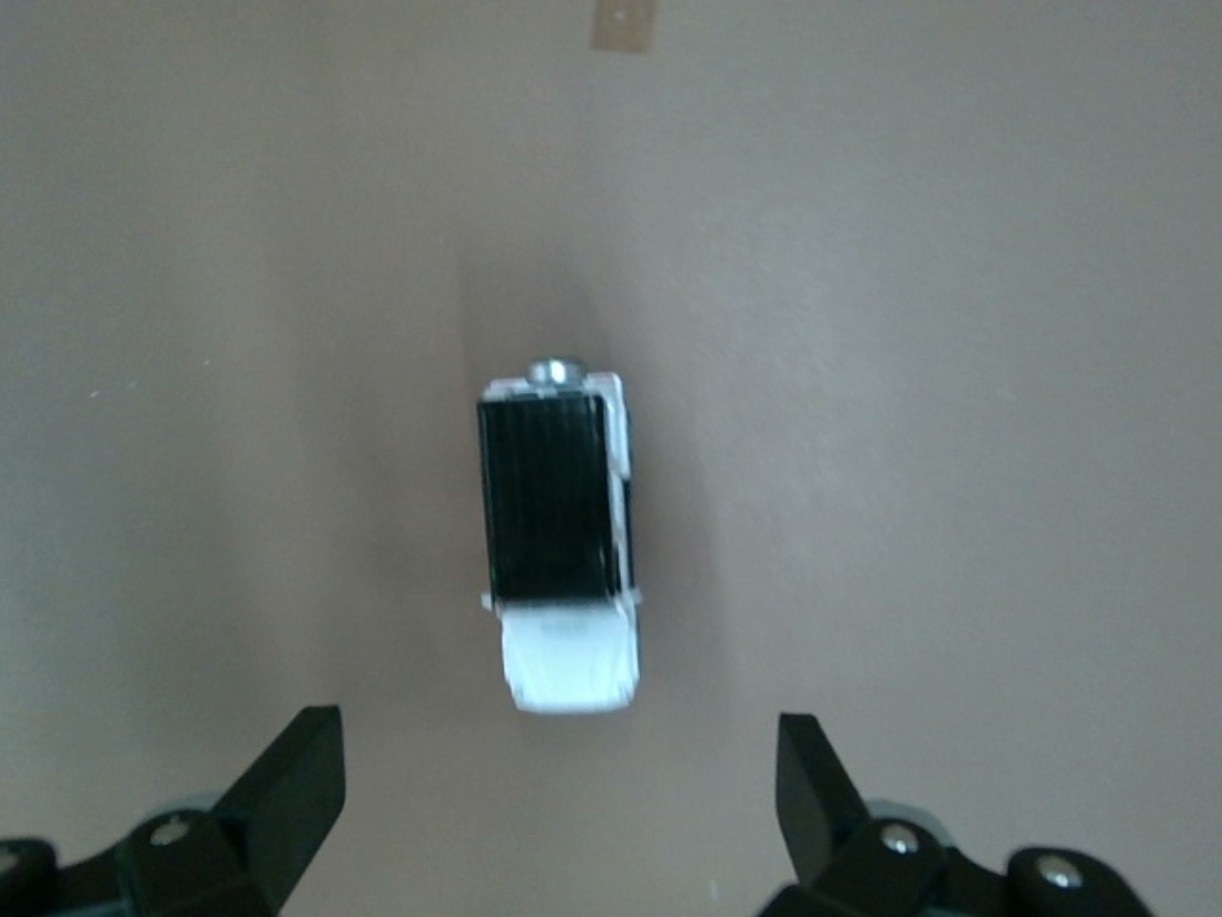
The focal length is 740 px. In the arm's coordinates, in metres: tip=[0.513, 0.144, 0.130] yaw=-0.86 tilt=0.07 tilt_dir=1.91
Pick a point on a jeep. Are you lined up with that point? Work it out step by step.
Jeep: at (556, 543)
Going straight down, the gripper lands at: (597, 619)
Offset right in the picture ~ -0.013 m
Offset up in the picture ~ 0.027 m
Picture right, in the arm's axes = (cos(yaw), sin(yaw)) = (cos(-0.86), sin(-0.86)) = (0.652, -0.758)
Picture up, in the arm's axes = (-sin(yaw), cos(yaw)) = (0.758, 0.652)
Move = offset right * picture right + offset up * picture up = -0.013 * (0.652, -0.758) + 0.027 * (0.758, 0.652) = (0.012, 0.027) m
Goal = tip + move = (0.513, 0.144) + (0.012, 0.027) = (0.525, 0.171) m
Length of the move = sqrt(0.012**2 + 0.027**2) = 0.030 m
Lined up (within 0.02 m)? 0.030 >= 0.02, so no
